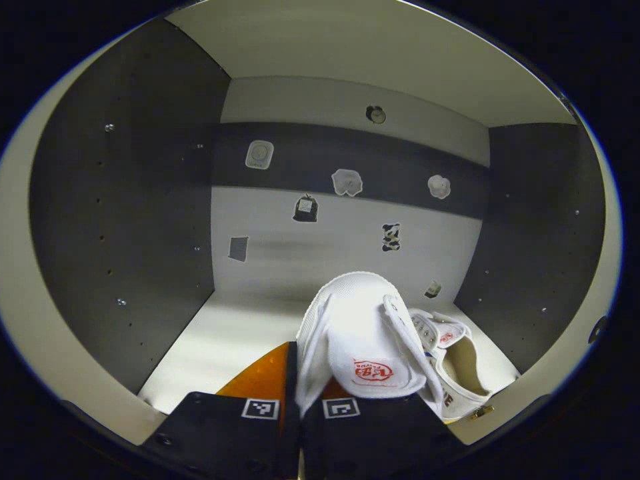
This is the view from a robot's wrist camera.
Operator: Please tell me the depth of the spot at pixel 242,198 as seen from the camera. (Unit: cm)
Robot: 29.8 centimetres.
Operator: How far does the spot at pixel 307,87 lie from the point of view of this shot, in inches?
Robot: 9.2 inches.
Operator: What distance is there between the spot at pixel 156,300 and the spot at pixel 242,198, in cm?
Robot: 20.3 centimetres.
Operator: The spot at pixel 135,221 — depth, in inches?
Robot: 5.0 inches.
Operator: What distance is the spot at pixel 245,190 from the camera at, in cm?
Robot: 29.4 centimetres.
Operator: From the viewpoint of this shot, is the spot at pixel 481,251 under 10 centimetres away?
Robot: No.
